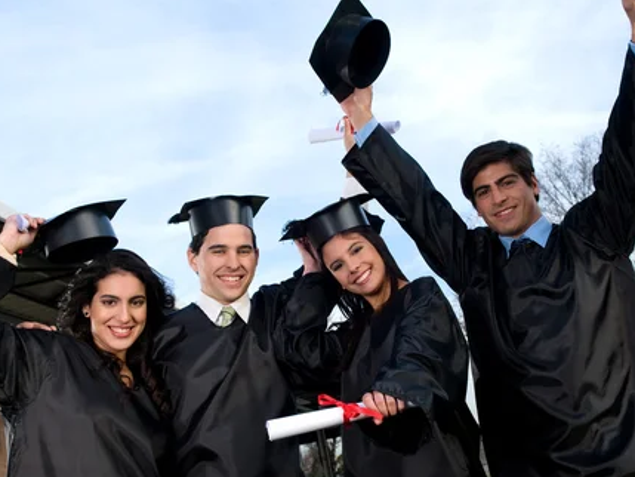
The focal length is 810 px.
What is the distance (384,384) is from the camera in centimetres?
260

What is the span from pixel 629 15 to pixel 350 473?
6.35 ft

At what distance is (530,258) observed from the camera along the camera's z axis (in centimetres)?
293

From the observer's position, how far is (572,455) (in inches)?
104

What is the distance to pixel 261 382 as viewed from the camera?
3185 mm

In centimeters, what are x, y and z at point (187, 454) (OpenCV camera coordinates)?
(-49, 81, 303)

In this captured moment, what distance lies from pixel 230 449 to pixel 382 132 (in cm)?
136

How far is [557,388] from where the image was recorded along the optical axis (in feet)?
8.88

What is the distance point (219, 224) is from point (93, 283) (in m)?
0.56

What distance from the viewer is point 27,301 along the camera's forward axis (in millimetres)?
11744

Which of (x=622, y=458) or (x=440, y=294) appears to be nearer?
(x=622, y=458)

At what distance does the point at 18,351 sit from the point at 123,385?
400 mm

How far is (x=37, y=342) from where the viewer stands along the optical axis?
299cm

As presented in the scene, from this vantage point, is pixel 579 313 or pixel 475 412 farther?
pixel 475 412

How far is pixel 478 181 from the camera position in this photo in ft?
10.2

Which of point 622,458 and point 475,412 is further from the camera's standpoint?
point 475,412

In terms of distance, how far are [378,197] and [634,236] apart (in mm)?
980

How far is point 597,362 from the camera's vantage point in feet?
8.80

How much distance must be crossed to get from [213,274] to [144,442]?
735mm

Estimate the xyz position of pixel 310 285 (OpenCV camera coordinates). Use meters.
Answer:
(-0.03, 0.20, 3.50)

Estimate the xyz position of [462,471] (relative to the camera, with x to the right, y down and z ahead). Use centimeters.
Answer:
(53, 85, 293)
